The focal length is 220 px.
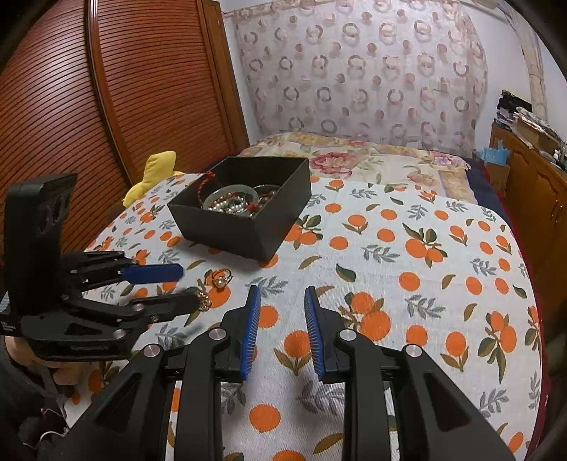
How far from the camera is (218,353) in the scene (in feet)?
0.225

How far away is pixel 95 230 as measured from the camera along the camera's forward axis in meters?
0.647

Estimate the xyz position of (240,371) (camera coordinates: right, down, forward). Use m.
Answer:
(-0.014, 0.044, 0.062)

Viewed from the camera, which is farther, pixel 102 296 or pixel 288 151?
pixel 288 151

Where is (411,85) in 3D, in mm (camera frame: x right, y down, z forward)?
(1080, -1283, 1235)

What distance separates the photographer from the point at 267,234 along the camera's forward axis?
200 millimetres

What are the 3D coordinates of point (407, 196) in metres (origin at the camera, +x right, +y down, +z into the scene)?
(0.171, -0.058, 0.259)

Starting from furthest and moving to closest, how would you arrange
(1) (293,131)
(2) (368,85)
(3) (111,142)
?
(1) (293,131) → (2) (368,85) → (3) (111,142)

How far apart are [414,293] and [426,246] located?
0.208 ft

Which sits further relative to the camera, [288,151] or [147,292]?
[288,151]

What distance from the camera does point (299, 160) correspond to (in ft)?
0.844

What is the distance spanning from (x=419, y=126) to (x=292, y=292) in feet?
6.629

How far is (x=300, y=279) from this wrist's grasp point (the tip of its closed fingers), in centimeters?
6.5

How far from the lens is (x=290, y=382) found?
0.127 meters

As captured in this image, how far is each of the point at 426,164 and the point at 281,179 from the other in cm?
102.8

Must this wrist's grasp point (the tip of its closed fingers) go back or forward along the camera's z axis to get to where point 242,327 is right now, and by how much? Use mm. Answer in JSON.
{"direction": "back", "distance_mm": 47}

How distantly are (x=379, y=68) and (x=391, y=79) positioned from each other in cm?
14.0

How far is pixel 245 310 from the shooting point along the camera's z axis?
0.094 meters

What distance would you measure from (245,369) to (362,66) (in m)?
2.078

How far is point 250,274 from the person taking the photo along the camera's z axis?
0.206 meters

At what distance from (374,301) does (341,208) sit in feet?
0.437

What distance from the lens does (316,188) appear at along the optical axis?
30.5 cm

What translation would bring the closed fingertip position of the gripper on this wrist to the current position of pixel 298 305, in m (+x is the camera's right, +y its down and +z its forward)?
(0.012, 0.018, 0.044)

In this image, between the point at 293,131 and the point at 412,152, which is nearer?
the point at 412,152

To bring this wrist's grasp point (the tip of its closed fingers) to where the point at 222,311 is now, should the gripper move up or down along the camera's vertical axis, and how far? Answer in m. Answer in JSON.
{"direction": "down", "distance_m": 0.027}

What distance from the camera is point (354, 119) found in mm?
1693

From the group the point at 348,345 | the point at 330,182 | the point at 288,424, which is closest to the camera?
the point at 348,345
